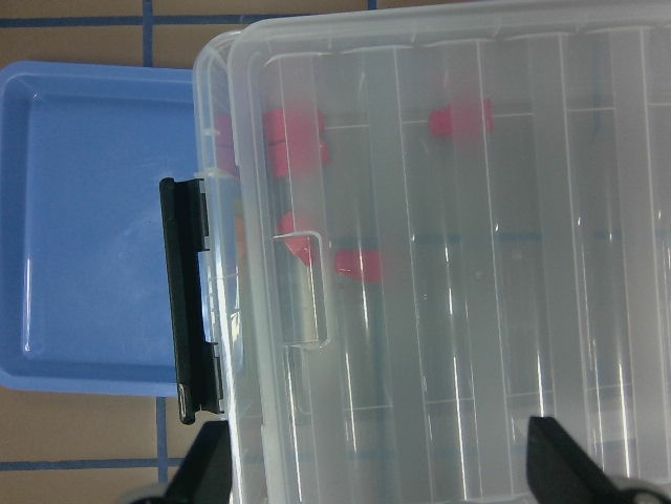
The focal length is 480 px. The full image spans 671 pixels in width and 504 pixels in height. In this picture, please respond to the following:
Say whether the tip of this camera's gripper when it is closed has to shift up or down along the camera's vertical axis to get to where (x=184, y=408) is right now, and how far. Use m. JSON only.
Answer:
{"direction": "down", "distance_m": 0.053}

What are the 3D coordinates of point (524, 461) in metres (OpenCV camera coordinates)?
(0.125, 0.143, 0.329)

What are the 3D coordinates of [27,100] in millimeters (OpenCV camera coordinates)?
(-326, -157, 503)

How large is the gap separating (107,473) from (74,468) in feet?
0.116

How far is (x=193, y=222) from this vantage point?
1.147ft

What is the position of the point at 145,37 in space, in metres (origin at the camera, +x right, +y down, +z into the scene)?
(-0.205, -0.225, 0.509)

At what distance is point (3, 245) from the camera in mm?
496

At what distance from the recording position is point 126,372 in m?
0.513

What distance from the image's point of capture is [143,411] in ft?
1.721

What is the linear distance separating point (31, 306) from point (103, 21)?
12.22 inches

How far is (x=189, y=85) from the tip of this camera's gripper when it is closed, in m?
0.427

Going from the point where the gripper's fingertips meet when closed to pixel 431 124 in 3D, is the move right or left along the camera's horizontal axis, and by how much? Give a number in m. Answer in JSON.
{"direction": "right", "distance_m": 0.056}

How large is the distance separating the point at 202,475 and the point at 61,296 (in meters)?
0.479

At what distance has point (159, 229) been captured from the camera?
51.6cm

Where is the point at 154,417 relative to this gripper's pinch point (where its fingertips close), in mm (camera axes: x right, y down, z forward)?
(-213, 122, 365)

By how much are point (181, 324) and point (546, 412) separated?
25.5cm

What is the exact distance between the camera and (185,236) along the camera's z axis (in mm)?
347

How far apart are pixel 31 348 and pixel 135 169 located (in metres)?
0.221

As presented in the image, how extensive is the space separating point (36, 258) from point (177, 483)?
1.628 feet

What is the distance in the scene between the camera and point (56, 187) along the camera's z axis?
20.19 inches

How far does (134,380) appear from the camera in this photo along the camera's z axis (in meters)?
0.505

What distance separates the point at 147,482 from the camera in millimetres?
530
